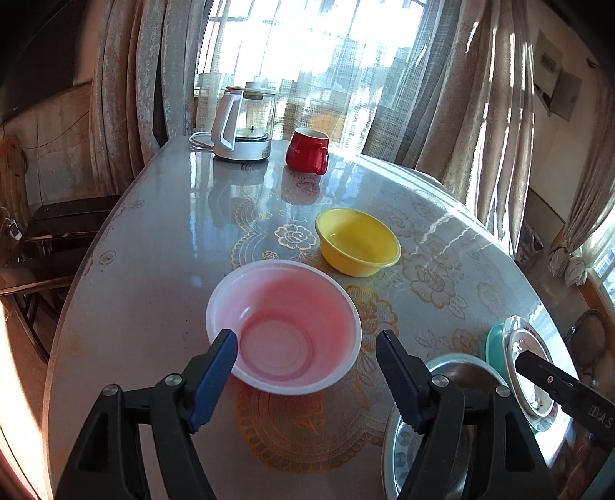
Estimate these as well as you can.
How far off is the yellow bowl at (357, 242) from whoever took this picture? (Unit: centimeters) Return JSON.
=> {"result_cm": 34}
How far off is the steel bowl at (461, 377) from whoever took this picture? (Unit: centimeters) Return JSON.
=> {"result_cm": 17}
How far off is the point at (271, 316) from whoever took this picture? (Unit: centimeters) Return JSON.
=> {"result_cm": 22}
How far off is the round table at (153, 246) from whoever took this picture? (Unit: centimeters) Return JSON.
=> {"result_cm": 25}
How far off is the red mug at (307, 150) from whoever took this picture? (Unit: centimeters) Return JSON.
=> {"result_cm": 45}
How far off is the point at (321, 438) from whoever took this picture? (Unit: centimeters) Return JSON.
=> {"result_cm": 15}
